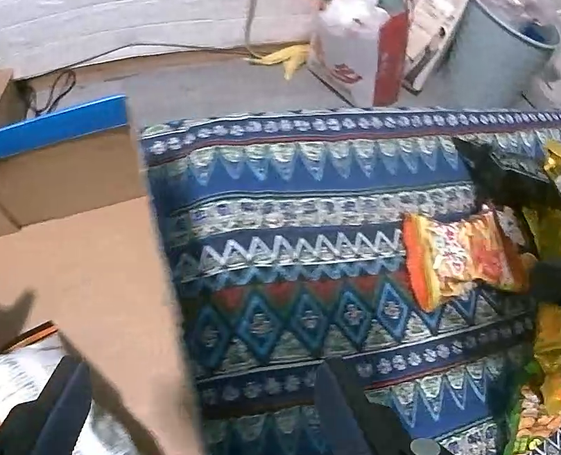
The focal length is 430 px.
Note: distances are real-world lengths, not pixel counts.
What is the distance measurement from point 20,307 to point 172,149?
179 millimetres

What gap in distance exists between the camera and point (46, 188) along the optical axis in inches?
11.09

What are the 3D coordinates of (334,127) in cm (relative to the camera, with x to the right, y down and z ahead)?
(4.9, -8.7, 36.7)

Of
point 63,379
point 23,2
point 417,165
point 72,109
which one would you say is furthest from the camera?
point 23,2

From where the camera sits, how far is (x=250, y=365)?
0.26 m

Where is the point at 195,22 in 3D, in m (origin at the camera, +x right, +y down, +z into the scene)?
(-0.167, -0.450, 0.839)

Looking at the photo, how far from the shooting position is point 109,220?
317 millimetres

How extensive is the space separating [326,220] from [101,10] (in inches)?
28.35

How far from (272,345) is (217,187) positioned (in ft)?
0.41

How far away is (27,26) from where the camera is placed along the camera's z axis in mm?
710

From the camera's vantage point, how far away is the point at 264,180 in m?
0.34

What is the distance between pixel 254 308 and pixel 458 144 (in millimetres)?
256

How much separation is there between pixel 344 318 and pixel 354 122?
0.17m

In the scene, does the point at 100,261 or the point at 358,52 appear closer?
the point at 100,261

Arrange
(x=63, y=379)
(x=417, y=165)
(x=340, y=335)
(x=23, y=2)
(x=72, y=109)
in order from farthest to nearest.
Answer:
1. (x=23, y=2)
2. (x=417, y=165)
3. (x=340, y=335)
4. (x=72, y=109)
5. (x=63, y=379)

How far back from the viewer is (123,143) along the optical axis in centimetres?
27.4

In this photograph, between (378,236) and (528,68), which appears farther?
(528,68)

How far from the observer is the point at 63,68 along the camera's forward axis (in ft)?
2.76

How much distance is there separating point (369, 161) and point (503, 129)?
0.578 ft

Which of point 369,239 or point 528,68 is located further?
point 528,68

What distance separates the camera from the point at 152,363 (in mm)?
272

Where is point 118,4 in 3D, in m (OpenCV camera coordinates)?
(-0.312, -0.468, 0.745)

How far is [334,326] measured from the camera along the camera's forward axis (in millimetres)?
297
